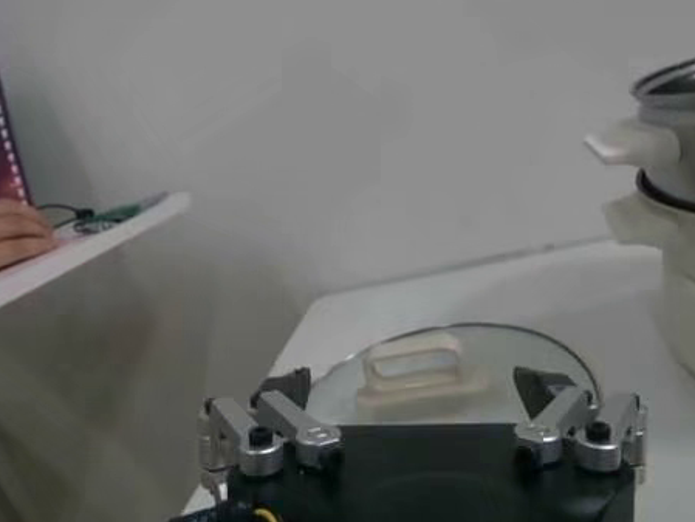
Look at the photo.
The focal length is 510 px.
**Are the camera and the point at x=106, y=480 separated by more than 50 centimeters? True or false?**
True

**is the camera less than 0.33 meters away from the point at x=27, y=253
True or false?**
False

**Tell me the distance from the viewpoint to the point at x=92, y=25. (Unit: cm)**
Approximately 72.7 centimeters.

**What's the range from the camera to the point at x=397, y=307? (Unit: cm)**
Looks like 66.0 centimeters.

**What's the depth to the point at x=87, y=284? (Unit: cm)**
Maybe 88.4 centimeters.

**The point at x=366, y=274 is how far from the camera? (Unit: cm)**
It's 76.0 centimeters away.

